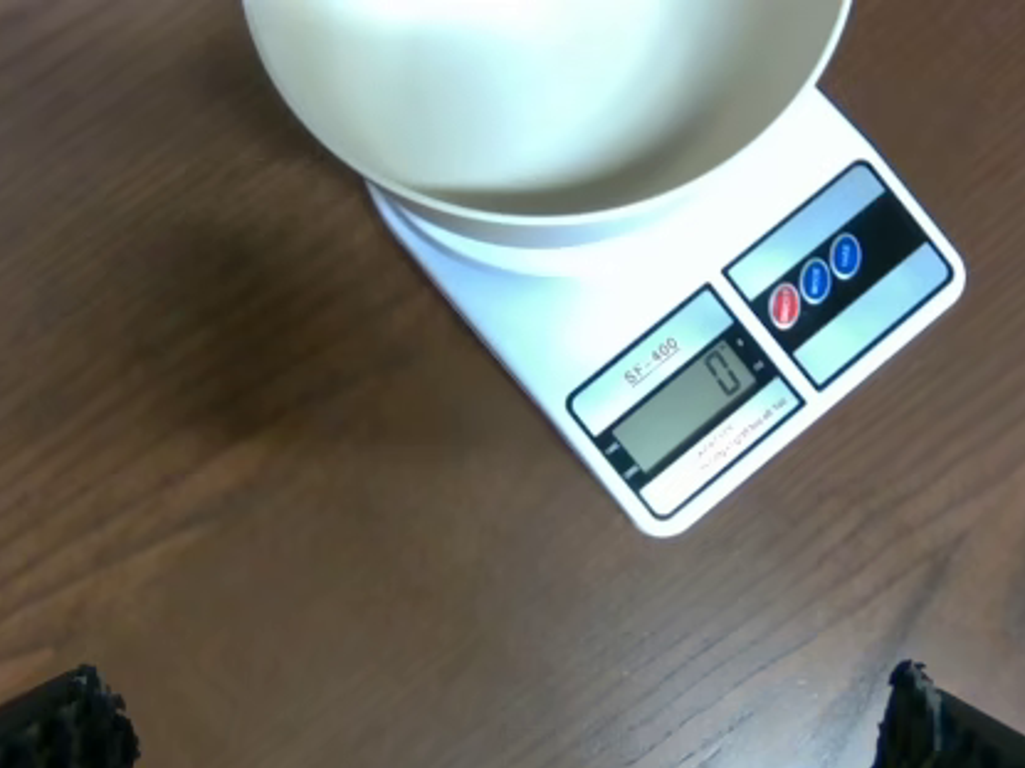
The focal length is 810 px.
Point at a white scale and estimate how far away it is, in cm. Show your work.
Location: (685, 334)
Edges: (512, 373), (831, 107)
Size in pixels = sqrt((831 - 512)^2 + (373 - 107)^2) = 415 px
Actual size ≈ 15.3 cm
Depth = focal length * actual size / size in pixels = 810 * 15.3 / 415 = 29.9 cm
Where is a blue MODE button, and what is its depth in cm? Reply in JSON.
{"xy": [843, 248], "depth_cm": 28.9}
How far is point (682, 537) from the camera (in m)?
0.295
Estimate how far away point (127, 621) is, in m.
0.300
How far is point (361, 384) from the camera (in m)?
0.308
